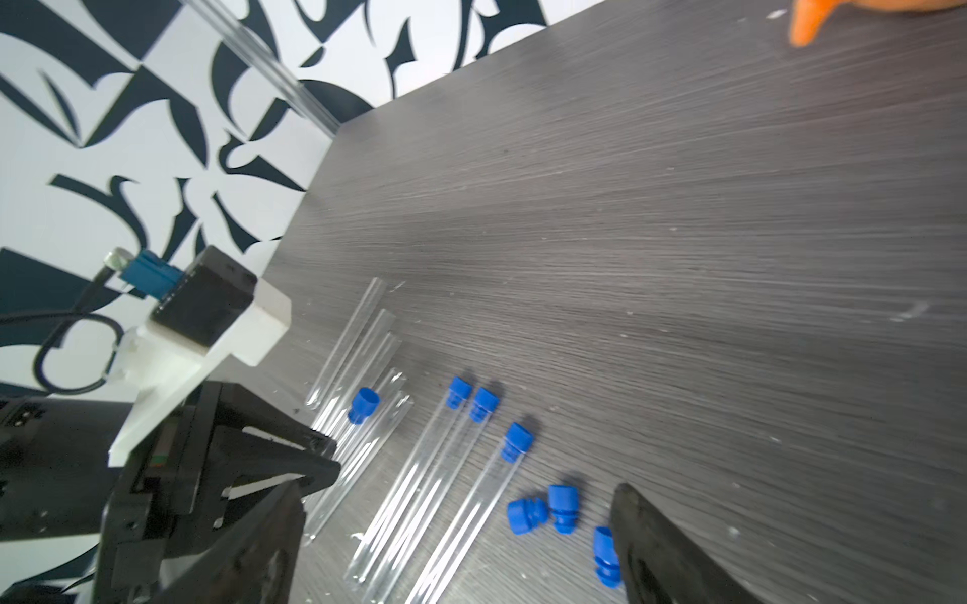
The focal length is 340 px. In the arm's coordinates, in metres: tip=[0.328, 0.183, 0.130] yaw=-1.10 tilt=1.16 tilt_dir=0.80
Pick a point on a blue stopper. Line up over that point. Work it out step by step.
Blue stopper: at (562, 496)
Spot straight below the gripper: (605, 521)
Offset right in the picture ≈ -0.017 m
Offset up in the picture ≈ 0.011 m
Picture right, in the arm's axes = (cos(yaw), sin(yaw)) = (cos(-1.10), sin(-1.10)) = (0.454, -0.891)
Picture up, in the arm's axes = (-sin(yaw), cos(yaw)) = (0.891, 0.454)
Move = offset right × picture right + offset up × picture up = -0.017 × (0.454, -0.891) + 0.011 × (0.891, 0.454) = (0.002, 0.020) m
Target = tip + move = (0.328, 0.183) + (0.002, 0.020) = (0.330, 0.203) m
Length of the move = √(0.002² + 0.020²) = 0.02010 m
Lined up before the move (within 0.02 m)? 0.02010 ≥ 0.02, so no
